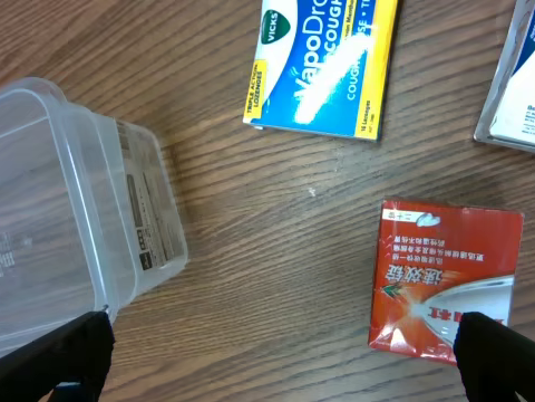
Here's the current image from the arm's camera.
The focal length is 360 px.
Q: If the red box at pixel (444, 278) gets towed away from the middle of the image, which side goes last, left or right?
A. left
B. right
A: A. left
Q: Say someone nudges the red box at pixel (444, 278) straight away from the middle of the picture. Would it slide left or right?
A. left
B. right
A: B. right
